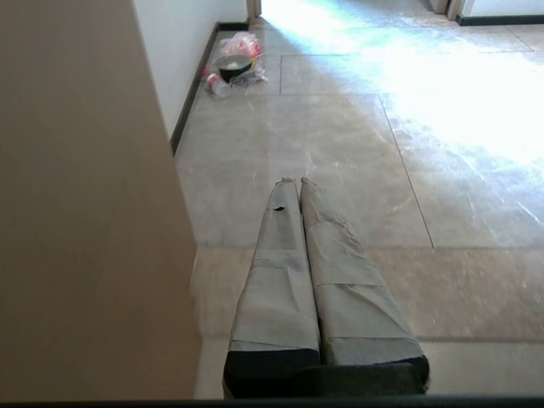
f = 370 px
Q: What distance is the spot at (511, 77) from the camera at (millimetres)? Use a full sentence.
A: From where the picture was taken, the spot at (511, 77) is about 1634 mm away.
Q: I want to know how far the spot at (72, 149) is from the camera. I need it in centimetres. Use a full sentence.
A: Looking through the camera, the spot at (72, 149) is about 32.1 cm away.
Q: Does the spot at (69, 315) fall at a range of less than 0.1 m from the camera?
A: No
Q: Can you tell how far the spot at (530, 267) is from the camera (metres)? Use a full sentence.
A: From where the picture was taken, the spot at (530, 267) is about 0.908 m away.
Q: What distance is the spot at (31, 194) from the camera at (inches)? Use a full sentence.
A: Measured from the camera, the spot at (31, 194) is 10.4 in away.
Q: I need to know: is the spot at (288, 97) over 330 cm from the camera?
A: No
